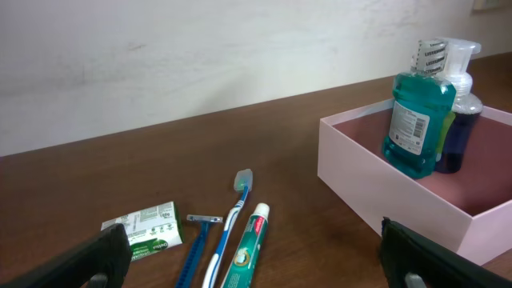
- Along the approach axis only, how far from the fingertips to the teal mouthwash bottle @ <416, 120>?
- It's 232mm.
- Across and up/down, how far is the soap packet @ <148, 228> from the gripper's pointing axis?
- Go 121mm to the left and 140mm down.
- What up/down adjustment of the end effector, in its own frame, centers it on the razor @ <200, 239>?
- It's 158mm down.
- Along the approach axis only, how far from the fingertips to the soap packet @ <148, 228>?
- It's 148mm.
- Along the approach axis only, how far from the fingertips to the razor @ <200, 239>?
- It's 150mm.
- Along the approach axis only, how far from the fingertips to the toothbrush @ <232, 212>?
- It's 181mm.
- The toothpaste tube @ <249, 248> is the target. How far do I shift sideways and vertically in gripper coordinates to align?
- It's 7mm to the left and 140mm down.
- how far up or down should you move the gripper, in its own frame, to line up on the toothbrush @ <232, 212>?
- Move the gripper 144mm down.
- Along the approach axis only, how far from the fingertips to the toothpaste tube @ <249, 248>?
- It's 121mm.
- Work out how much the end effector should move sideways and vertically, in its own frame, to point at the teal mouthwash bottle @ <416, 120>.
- You'd move 200mm to the right and 42mm down.
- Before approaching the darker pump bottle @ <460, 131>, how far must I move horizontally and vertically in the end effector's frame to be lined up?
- Shift 258mm to the right and 56mm down.
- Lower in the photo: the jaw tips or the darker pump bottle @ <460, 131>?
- The jaw tips are lower in the photo.
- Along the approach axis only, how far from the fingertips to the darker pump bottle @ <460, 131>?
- It's 228mm.
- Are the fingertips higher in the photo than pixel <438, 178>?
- No.
